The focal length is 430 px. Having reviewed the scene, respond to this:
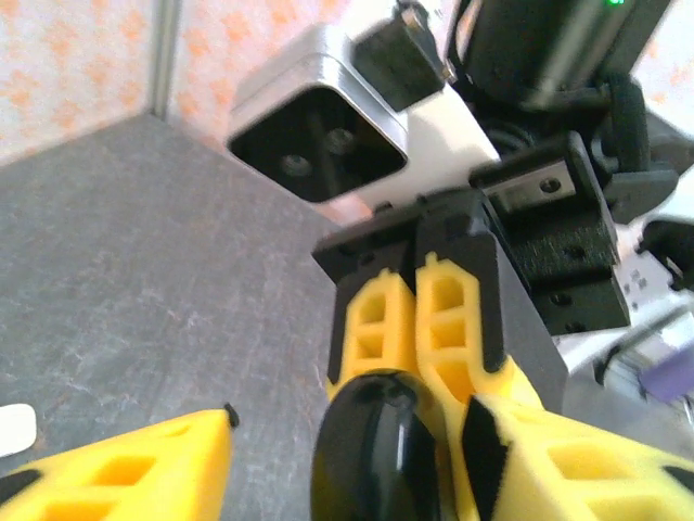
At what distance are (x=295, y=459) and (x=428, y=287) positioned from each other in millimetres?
437

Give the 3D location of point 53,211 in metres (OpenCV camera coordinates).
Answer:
(-0.409, -0.071, 0.599)

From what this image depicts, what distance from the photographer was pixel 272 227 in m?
0.751

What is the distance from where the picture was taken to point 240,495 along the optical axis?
0.442 meters

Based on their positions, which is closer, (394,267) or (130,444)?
(130,444)

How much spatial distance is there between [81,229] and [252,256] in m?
0.242

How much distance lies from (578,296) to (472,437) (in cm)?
7.8

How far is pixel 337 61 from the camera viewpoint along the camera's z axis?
0.345 ft

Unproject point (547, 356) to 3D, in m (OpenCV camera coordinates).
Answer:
(0.058, 0.027, 0.119)

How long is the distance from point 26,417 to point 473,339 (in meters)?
0.467

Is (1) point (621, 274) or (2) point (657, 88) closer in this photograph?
(1) point (621, 274)

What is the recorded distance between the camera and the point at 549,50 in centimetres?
16.1

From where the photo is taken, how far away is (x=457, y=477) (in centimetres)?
9.4

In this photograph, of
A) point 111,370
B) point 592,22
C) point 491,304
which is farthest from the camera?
point 111,370

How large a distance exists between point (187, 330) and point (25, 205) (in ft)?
0.967

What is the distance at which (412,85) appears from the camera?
0.374 feet

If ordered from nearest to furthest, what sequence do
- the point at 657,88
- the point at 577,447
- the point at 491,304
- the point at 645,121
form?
the point at 577,447 → the point at 491,304 → the point at 645,121 → the point at 657,88

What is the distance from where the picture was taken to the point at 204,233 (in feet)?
2.226

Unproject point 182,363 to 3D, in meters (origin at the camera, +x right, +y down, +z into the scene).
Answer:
(-0.194, 0.124, 0.517)

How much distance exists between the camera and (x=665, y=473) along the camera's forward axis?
0.204ft

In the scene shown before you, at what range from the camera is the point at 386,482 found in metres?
0.078

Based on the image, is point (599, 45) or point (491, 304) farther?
point (599, 45)

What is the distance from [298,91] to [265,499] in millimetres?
457
